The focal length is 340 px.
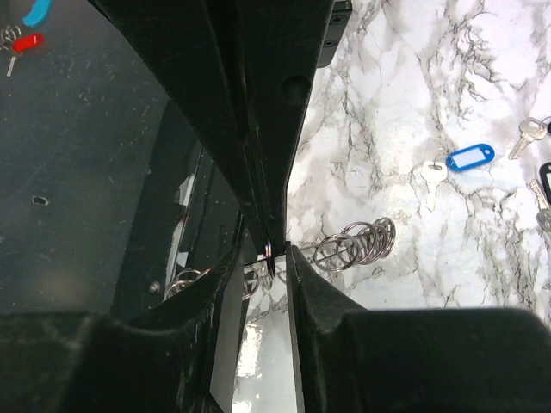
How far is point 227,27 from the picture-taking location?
7.3 cm

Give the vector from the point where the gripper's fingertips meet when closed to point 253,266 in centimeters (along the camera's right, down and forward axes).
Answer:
(-2.0, 4.1, 20.8)

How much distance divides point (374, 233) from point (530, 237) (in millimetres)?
147

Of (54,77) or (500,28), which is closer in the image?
(500,28)

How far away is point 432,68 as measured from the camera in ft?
1.265

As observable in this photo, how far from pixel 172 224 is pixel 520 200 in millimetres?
364

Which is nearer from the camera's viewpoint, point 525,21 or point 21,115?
point 525,21

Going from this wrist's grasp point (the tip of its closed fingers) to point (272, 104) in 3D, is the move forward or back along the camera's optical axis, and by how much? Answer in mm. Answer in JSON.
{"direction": "back", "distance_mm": 58}

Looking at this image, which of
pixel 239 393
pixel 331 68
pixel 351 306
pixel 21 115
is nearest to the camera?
pixel 351 306

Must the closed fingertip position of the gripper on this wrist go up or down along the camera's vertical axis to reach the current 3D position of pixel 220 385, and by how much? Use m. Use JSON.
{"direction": "down", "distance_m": 0.029}

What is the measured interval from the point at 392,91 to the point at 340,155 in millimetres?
98

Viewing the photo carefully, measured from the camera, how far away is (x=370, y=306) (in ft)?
1.074

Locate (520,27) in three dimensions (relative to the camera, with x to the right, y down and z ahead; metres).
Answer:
(0.277, -0.206, 0.382)

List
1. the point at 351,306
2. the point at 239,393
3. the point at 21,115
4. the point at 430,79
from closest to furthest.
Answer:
the point at 351,306 < the point at 239,393 < the point at 430,79 < the point at 21,115

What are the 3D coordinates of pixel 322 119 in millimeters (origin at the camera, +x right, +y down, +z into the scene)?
(51, -103, 390)

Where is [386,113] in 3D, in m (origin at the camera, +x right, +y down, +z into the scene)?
(0.122, -0.107, 0.380)

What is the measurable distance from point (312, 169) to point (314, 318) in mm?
312

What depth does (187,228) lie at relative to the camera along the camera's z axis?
0.379 metres

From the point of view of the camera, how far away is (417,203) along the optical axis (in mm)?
347

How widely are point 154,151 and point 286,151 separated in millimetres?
348

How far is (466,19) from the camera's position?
15.59 inches

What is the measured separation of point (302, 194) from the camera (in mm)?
370

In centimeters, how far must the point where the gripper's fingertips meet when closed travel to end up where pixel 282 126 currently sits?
6.7

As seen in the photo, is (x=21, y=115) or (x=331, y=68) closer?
(x=331, y=68)

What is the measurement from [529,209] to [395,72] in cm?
20.4

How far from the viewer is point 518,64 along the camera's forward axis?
14.58 inches

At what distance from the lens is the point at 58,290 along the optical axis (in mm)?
382
